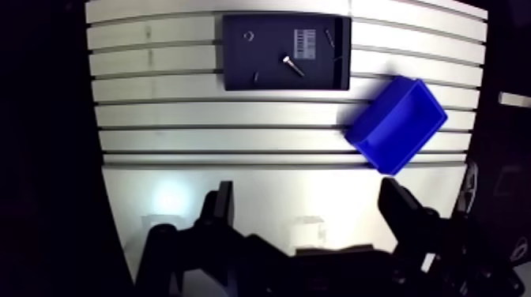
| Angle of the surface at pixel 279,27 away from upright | 88° |
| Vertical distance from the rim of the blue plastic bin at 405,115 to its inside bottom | 70 mm |
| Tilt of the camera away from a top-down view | 21° |
